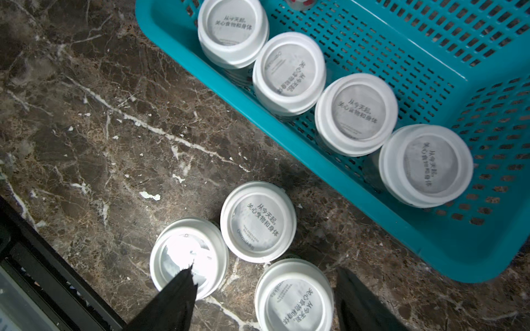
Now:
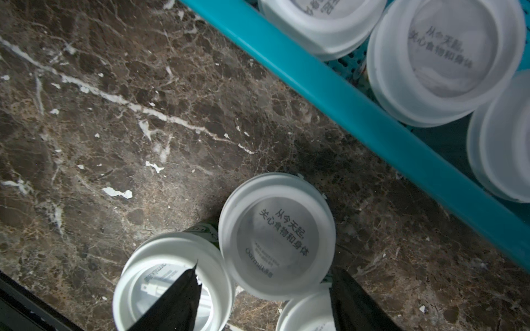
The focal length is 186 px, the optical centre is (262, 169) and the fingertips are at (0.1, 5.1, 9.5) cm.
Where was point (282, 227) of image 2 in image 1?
[261, 216]
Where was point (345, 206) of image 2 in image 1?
[316, 214]
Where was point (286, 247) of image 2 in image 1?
[263, 229]
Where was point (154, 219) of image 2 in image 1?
[174, 217]
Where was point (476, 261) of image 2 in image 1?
[421, 265]
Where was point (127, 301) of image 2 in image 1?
[158, 263]
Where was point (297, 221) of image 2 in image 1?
[271, 213]
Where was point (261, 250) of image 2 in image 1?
[247, 230]
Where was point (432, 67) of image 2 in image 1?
[353, 121]
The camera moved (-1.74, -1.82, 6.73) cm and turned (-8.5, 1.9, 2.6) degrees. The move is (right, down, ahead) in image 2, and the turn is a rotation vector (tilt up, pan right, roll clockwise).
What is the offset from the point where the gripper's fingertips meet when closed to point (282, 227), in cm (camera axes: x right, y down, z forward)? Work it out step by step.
In image 1: (261, 216)
Lens distortion: small
With the camera's turn undone = (261, 216) rotated by (8.5, -1.9, -2.6) degrees = (256, 188)
Parallax in y = 188 - 227 = -39 px
Pixels from centre = 188 - 169 = 19 px
Depth = (focal length * move down - pixels from centre * move ahead) / parallax = (186 * (-1.82) - 19 * 6.73) / (-39) = (-338.52 - 127.87) / (-39) = -466.39 / (-39) = 12.0 cm
Right of the camera: about 1.3 cm
Down from the camera: about 3.4 cm
From the fingertips = (right, down, depth) - fingertips = (1.3, 3.4, 12.0) - (0.1, 5.1, 9.5) = (1.2, -1.7, 2.5) cm
If I closed now, would that point be between the fingertips? no
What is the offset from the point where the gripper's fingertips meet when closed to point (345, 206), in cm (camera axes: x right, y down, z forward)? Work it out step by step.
In image 1: (316, 214)
Lens distortion: small
With the camera's turn undone = (316, 214) rotated by (8.5, -1.9, -2.6) degrees = (310, 183)
Parallax in x = 310 - 345 = -35 px
Pixels from centre = 310 - 262 = 48 px
Depth = (focal length * move right - pixels from centre * move ahead) / parallax = (186 * (-1.74) - 48 * 6.73) / (-35) = (-323.64 - 323.04) / (-35) = -646.68 / (-35) = 18.5 cm
Right of the camera: about 8.3 cm
Down from the camera: about 3.4 cm
From the fingertips = (right, down, depth) - fingertips = (8.3, 3.4, 18.5) - (0.1, 5.1, 9.5) = (8.2, -1.7, 9.0) cm
If I closed now, would that point be between the fingertips? no
